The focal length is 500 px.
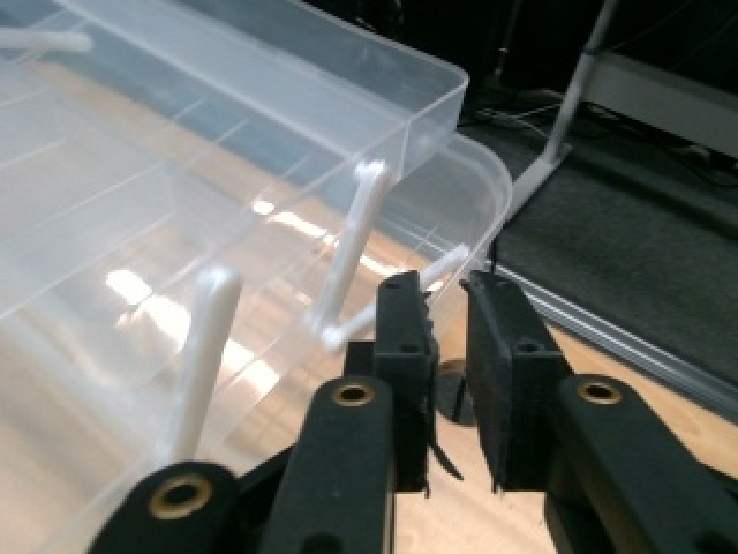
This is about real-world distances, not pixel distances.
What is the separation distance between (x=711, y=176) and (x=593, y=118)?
43.2 cm

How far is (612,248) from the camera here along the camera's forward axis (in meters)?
1.335

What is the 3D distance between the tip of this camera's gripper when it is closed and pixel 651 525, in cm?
6.8

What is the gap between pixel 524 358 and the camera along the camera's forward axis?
7.4 centimetres

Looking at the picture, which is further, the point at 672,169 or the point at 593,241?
the point at 672,169

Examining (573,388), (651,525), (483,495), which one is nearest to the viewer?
(651,525)

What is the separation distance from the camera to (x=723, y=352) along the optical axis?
3.690ft

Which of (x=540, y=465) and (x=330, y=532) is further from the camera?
(x=540, y=465)

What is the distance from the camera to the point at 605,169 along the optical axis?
1.570 m

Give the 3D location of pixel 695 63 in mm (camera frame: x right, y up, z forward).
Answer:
(905, 593, 1322)

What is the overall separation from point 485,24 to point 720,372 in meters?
1.224

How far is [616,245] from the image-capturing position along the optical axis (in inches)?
52.79

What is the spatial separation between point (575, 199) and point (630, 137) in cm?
46.0

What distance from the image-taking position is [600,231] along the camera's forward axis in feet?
4.510

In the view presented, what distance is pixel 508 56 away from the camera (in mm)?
1735

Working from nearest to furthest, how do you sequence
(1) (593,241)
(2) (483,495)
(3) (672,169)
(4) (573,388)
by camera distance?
(4) (573,388) → (2) (483,495) → (1) (593,241) → (3) (672,169)

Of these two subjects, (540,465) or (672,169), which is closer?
(540,465)

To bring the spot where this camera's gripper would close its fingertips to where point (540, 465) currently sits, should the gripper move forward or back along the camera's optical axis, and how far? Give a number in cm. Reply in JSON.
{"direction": "back", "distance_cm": 3.5}

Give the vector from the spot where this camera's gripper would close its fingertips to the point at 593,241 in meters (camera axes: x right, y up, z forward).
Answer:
(0.608, 0.106, 1.238)

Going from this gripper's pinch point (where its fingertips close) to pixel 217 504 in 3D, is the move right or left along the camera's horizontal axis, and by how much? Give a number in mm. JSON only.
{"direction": "left", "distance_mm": 33}

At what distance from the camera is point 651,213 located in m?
1.441

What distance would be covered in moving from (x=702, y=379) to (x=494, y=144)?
0.932 meters

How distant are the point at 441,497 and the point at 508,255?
42.81 inches

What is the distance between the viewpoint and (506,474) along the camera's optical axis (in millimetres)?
78

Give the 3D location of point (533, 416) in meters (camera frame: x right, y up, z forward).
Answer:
(0.025, -0.021, 0.075)

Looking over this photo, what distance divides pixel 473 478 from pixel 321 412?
0.806 ft

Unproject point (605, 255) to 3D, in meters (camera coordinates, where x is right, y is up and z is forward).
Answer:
(0.641, 0.060, 1.316)
